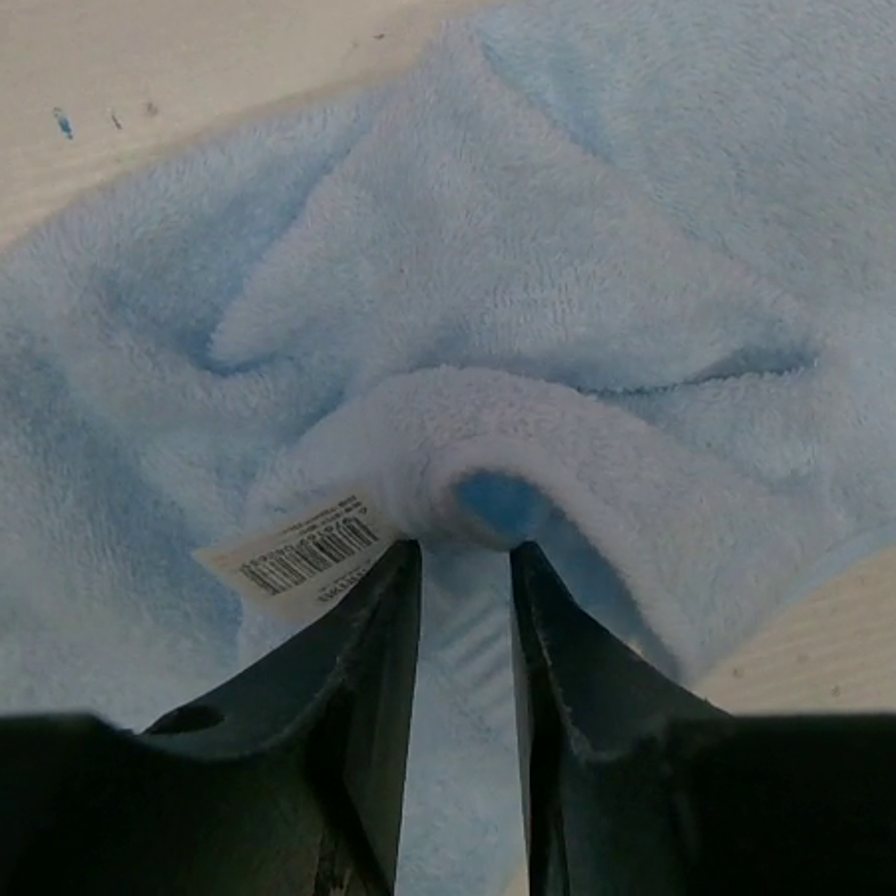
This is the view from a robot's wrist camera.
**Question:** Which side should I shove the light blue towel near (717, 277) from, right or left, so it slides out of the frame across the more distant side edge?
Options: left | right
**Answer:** right

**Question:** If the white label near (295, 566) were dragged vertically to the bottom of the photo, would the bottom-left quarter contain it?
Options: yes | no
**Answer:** yes

